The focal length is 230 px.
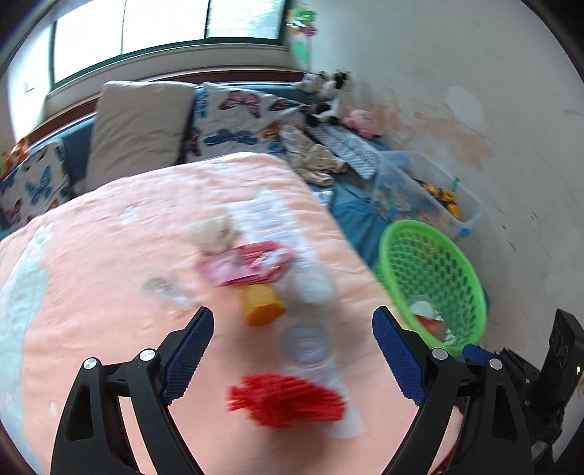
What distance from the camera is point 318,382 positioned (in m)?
0.208

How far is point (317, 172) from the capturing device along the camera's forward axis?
99.2 cm

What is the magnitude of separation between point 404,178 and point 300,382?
736 millimetres

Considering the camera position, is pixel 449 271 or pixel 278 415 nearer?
pixel 278 415

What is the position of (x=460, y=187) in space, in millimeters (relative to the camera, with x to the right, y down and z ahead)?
(717, -258, 726)

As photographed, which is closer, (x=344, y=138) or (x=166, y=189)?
(x=166, y=189)

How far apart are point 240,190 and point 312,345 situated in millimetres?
290

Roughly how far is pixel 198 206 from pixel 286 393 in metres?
0.308

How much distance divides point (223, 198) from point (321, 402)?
0.338 metres

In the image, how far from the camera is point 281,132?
39.33 inches

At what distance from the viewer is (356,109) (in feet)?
3.388

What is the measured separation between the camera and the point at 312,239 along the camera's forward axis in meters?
0.338

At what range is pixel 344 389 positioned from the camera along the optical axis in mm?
204

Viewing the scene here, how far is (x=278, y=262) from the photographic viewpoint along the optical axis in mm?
260

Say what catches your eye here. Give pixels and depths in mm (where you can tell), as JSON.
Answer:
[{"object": "green basket", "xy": [431, 270], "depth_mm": 440}, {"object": "red cup", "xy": [431, 323], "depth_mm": 303}, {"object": "clear plastic bottle", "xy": [310, 289]}, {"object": "clear toy bin", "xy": [427, 190]}, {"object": "pink blanket", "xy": [110, 278], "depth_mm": 236}, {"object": "beige crumpled wad", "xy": [214, 234], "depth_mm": 261}]

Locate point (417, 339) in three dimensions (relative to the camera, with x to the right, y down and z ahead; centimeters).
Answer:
(5.4, 3.9, 8.0)

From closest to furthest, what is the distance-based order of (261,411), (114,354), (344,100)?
(261,411), (114,354), (344,100)

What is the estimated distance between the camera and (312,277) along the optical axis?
294mm
